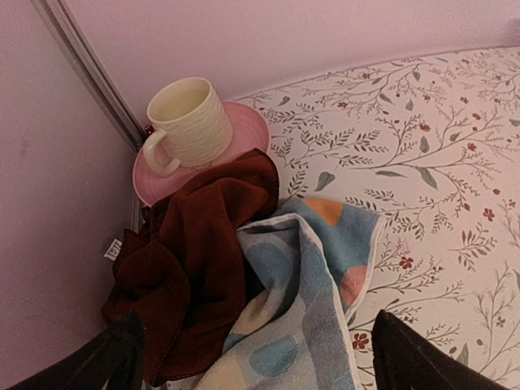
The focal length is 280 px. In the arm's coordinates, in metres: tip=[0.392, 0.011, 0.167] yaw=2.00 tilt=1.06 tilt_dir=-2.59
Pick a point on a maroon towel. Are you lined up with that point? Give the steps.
Maroon towel: pixel (179, 271)
Spot straight below the gripper: (294, 346)
Gap right in the image ~ -0.090 m
Gap up in the image ~ 0.060 m
Image right, in the arm's axes = (cos(yaw), sin(yaw)) = (cos(2.00), sin(2.00)) = (-0.416, 0.909)
Image up, in the arm's axes = (-sin(yaw), cos(yaw)) = (-0.909, -0.416)
Move = gap right * image right + gap up * image up = -0.090 * (-0.416, 0.909) + 0.060 * (-0.909, -0.416) = (-0.017, -0.107) m
New position = tip + move = (0.392, 0.011) + (-0.017, -0.107) = (0.375, -0.096) m
Length of the move = sqrt((-0.017)**2 + (-0.107)**2) = 0.108 m
Lined up (within 0.02 m)? 0.108 >= 0.02, so no
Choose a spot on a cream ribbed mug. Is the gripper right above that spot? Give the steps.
Cream ribbed mug: pixel (188, 118)
Spot straight below the gripper: (294, 346)
Gap right in the image ~ -0.099 m
Gap up in the image ~ 0.233 m
Image right, in the arm's axes = (cos(yaw), sin(yaw)) = (cos(2.00), sin(2.00)) = (-0.416, 0.909)
Image up, in the arm's axes = (-sin(yaw), cos(yaw)) = (-0.909, -0.416)
Move = gap right * image right + gap up * image up = -0.099 * (-0.416, 0.909) + 0.233 * (-0.909, -0.416) = (-0.171, -0.187) m
New position = tip + move = (0.392, 0.011) + (-0.171, -0.187) = (0.221, -0.176) m
Length of the move = sqrt((-0.171)**2 + (-0.187)**2) = 0.253 m
Lined up (within 0.02 m)? 0.253 >= 0.02, so no
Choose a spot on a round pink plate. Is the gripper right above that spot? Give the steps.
Round pink plate: pixel (249, 126)
Spot straight below the gripper: (294, 346)
Gap right in the image ~ -0.045 m
Gap up in the image ~ 0.282 m
Image right, in the arm's axes = (cos(yaw), sin(yaw)) = (cos(2.00), sin(2.00)) = (-0.416, 0.909)
Image up, in the arm's axes = (-sin(yaw), cos(yaw)) = (-0.909, -0.416)
Move = gap right * image right + gap up * image up = -0.045 * (-0.416, 0.909) + 0.282 * (-0.909, -0.416) = (-0.238, -0.158) m
New position = tip + move = (0.392, 0.011) + (-0.238, -0.158) = (0.154, -0.147) m
Length of the move = sqrt((-0.238)**2 + (-0.158)**2) = 0.286 m
Lined up (within 0.02 m)? 0.286 >= 0.02, so no
